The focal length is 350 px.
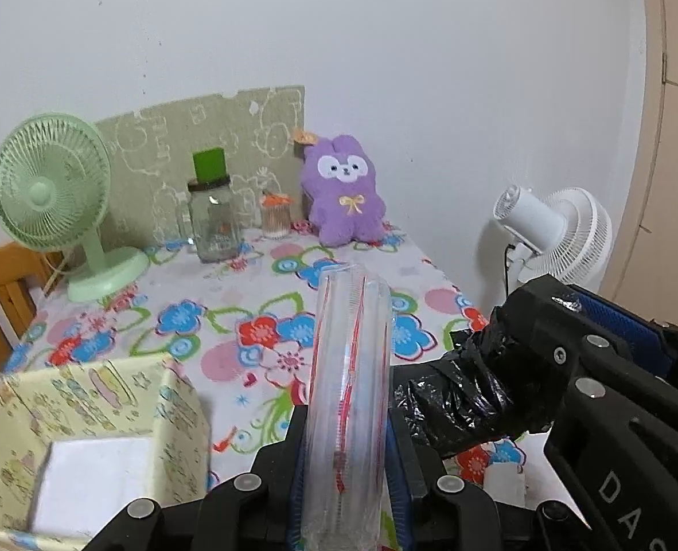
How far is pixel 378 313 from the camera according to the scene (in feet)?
0.389

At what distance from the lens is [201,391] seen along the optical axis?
0.329 m

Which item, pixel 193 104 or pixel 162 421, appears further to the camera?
pixel 193 104

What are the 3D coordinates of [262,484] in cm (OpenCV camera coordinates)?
(-1.8, 4.7, 6.9)

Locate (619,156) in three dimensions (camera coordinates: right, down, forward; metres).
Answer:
(0.919, -0.441, 0.856)

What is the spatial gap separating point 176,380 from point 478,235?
2.687ft

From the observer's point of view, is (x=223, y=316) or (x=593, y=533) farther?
(x=223, y=316)

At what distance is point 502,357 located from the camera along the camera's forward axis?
13.0 cm

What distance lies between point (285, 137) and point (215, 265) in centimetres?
28.3

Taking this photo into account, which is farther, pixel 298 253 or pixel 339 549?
pixel 298 253

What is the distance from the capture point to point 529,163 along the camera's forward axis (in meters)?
0.799

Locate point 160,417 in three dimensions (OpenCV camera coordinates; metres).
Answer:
(-0.113, 0.085, 0.188)

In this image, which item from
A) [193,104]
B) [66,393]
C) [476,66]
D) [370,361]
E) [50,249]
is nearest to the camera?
[370,361]

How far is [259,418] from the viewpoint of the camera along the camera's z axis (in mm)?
300

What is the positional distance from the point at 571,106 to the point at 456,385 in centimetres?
99.2

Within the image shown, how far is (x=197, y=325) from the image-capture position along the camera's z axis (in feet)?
1.396

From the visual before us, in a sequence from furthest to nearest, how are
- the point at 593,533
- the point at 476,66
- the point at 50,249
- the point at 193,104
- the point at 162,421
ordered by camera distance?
1. the point at 476,66
2. the point at 193,104
3. the point at 50,249
4. the point at 162,421
5. the point at 593,533

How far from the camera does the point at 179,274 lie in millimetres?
548

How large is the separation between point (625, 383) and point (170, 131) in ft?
2.335

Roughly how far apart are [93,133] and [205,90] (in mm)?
252

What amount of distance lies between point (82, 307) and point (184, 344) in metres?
0.256

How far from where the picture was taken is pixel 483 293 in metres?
0.971

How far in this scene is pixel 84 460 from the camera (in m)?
0.231
